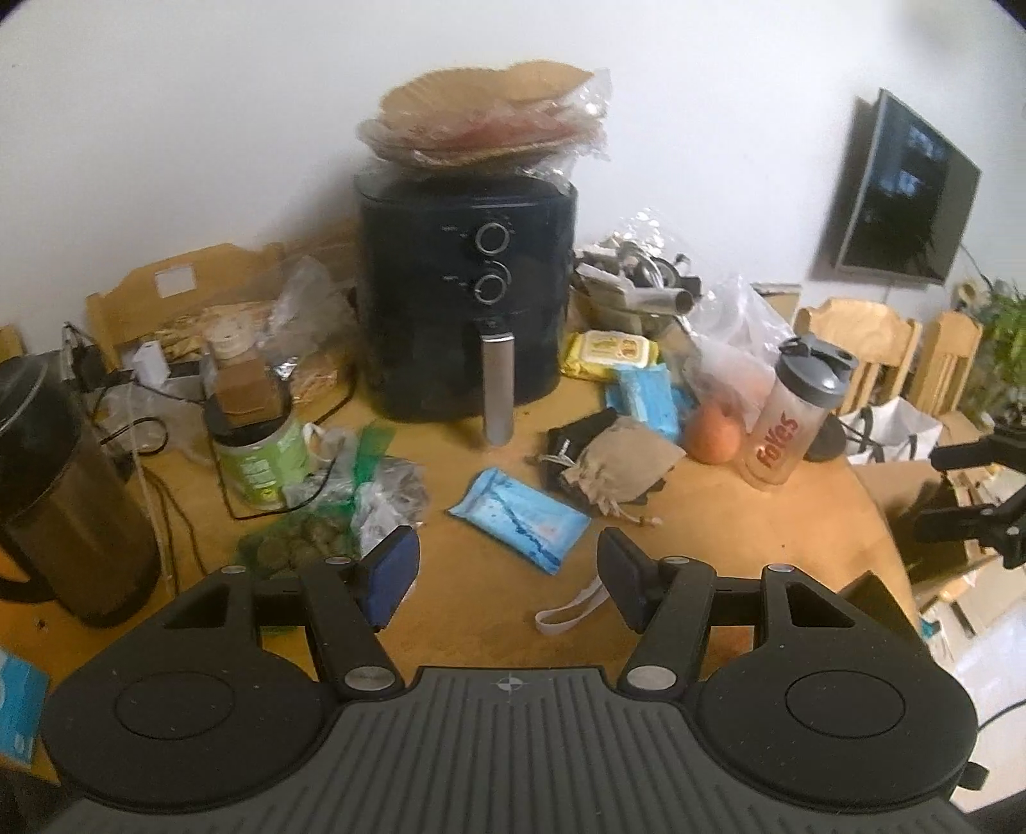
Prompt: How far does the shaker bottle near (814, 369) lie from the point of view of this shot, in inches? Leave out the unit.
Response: 16.1

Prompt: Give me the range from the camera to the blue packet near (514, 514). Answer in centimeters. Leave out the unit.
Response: 45.7

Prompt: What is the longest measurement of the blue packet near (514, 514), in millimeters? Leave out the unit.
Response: 120

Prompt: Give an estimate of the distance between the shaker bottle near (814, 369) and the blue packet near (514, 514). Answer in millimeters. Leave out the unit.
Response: 337

